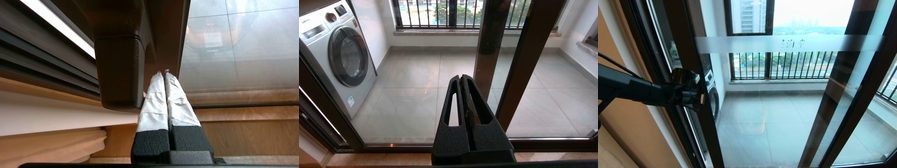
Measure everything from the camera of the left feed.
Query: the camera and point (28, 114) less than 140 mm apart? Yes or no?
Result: No.
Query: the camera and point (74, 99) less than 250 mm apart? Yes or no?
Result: No.
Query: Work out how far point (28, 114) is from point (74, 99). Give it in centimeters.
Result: Roughly 10.9 cm in a straight line.
